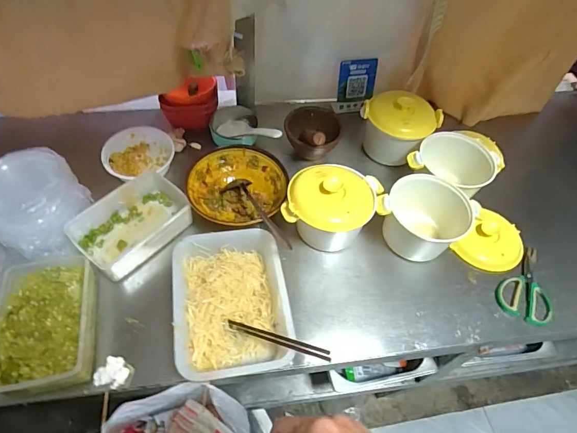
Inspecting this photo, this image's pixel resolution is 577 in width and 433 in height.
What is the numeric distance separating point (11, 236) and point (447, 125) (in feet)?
3.897

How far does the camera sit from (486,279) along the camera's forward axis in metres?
0.842

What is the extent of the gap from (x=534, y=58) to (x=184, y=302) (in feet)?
3.443

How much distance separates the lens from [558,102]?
1346 millimetres

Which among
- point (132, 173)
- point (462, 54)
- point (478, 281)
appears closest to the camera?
point (478, 281)

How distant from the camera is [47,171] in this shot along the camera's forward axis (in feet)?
2.454

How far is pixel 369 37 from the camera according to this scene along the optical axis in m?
1.100

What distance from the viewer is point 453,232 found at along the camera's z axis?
90.6 cm

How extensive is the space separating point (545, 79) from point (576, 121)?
0.329 m

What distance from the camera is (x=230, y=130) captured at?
3.410ft

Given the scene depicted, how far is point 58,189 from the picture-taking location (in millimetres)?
744

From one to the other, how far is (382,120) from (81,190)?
2.404 feet

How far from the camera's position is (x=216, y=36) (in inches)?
34.22

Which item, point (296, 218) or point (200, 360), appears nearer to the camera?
point (200, 360)

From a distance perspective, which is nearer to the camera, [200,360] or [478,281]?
[200,360]

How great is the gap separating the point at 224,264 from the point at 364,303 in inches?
11.95

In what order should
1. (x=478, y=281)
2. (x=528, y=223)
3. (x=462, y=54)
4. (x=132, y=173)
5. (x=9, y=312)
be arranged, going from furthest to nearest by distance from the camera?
1. (x=528, y=223)
2. (x=462, y=54)
3. (x=132, y=173)
4. (x=478, y=281)
5. (x=9, y=312)

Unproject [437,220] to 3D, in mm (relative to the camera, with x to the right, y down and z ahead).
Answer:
(348, 10, 906)

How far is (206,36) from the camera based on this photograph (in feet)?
2.833

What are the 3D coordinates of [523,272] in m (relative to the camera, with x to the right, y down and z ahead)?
(0.518, 0.125, 0.861)

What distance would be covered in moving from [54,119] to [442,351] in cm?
114.3

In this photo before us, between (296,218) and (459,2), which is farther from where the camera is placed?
(459,2)

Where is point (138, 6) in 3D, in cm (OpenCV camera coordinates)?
(-31.7, -44.3, 80.3)
